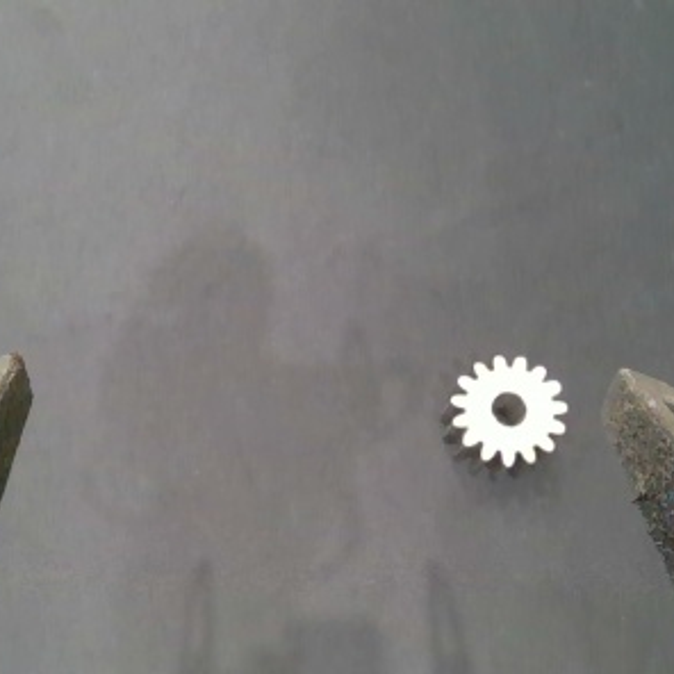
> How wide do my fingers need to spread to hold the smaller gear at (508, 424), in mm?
47 millimeters
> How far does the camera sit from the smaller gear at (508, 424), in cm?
34.5 centimeters
